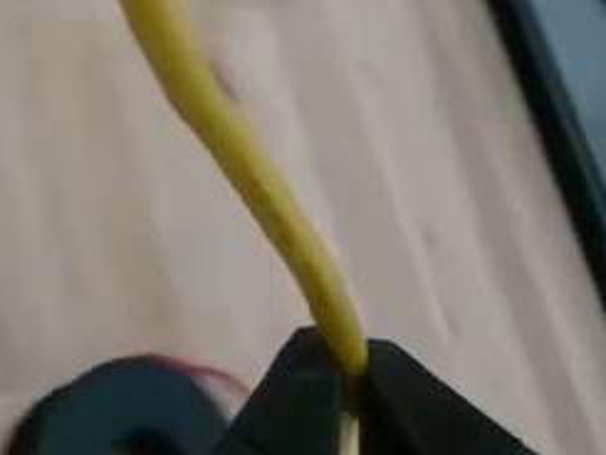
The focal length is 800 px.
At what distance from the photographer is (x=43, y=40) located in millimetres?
303

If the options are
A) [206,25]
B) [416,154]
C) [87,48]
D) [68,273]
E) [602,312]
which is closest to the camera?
[68,273]

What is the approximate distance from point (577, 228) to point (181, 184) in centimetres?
26.0

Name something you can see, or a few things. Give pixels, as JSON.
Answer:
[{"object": "yellow cord", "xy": [320, 312]}]

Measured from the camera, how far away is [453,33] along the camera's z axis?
1.554 feet

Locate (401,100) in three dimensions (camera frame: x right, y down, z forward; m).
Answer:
(0.051, -0.066, 0.421)

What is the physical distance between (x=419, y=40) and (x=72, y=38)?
210mm

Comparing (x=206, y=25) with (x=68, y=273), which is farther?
(x=206, y=25)

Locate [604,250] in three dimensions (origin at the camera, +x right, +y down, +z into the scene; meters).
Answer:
(0.171, 0.013, 0.463)

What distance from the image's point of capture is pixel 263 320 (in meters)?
0.316

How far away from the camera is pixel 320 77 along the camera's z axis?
1.277ft

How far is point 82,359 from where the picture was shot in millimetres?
266

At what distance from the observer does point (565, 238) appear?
46.4 centimetres

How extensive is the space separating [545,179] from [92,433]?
332 millimetres

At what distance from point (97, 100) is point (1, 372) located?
0.370ft

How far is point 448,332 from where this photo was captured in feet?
1.239

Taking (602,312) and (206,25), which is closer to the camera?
(206,25)

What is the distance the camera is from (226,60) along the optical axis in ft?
1.168
